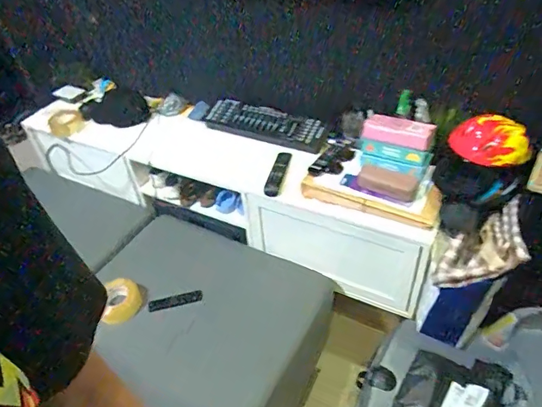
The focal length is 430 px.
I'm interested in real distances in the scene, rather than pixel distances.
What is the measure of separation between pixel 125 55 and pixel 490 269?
59.60 inches

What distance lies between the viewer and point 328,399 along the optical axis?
145.8cm

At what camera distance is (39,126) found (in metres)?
1.661

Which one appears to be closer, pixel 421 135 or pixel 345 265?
pixel 421 135

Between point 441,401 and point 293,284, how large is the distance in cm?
55.6

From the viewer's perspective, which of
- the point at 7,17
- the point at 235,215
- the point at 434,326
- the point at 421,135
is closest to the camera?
the point at 421,135

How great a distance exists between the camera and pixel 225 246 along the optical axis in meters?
1.562

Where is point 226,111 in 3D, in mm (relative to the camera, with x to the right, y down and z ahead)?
(-168, -345, 1597)

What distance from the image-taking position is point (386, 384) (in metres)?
1.284

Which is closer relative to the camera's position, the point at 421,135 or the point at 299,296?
the point at 421,135

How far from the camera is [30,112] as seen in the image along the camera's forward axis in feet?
5.439

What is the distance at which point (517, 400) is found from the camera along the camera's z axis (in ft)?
3.636

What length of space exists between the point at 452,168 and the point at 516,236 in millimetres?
251

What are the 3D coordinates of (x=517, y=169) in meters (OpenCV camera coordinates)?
(0.610, -0.084, 1.057)

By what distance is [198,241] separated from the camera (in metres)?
1.617

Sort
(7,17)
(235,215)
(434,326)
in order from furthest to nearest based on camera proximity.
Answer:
(7,17) > (235,215) > (434,326)

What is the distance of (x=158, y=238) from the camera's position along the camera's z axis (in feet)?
5.514

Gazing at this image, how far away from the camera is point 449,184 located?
1.181m

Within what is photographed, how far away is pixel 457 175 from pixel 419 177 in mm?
106

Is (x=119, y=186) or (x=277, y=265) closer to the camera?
(x=277, y=265)

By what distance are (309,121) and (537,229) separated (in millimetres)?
717

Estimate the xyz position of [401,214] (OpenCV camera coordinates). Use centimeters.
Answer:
(35.6, 2.9, 116.2)

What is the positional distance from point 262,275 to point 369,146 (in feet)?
1.924
